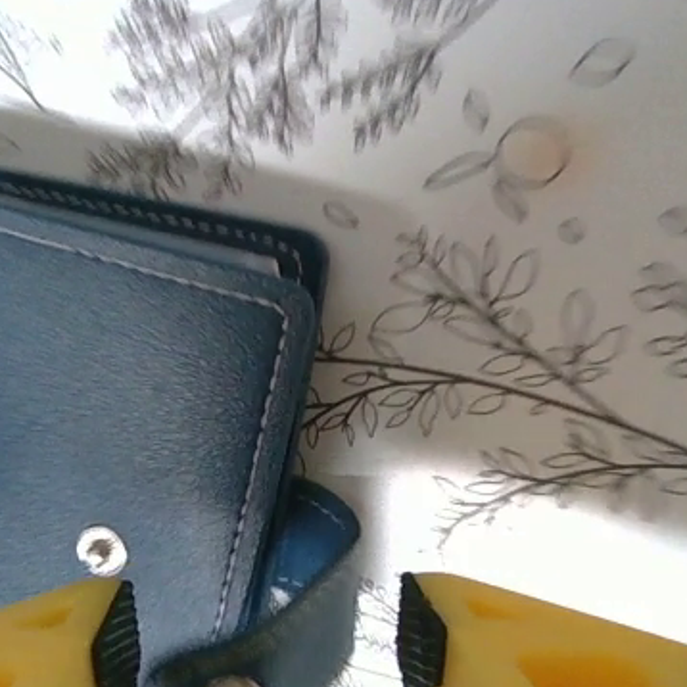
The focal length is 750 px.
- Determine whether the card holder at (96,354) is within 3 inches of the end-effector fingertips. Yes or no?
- yes
